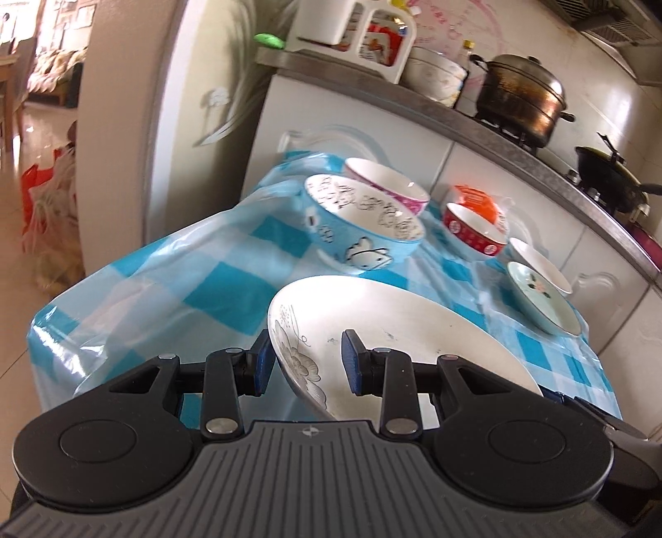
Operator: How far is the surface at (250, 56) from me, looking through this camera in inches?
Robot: Approx. 21.3 in.
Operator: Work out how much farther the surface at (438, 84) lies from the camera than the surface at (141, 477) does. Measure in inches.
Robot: Approx. 17.3 in.
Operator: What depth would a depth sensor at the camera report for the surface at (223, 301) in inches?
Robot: Approx. 7.9 in.
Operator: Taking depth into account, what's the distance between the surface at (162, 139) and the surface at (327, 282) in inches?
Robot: Approx. 15.1 in.
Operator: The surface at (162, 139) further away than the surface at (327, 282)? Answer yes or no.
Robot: Yes.
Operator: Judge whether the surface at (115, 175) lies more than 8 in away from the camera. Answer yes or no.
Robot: Yes.
